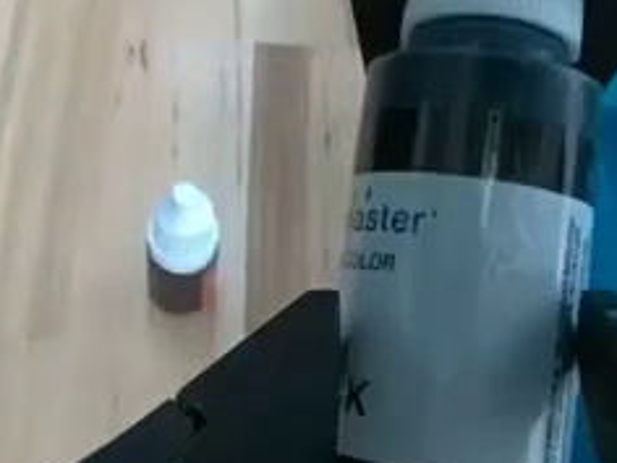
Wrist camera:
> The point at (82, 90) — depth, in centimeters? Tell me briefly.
The depth is 27.7 cm.
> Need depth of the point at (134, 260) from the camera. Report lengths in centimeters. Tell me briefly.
Estimated at 24.9 cm.
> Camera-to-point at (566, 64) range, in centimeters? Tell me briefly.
Estimated at 11.4 cm.
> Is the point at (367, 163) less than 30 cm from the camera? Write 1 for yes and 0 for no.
1
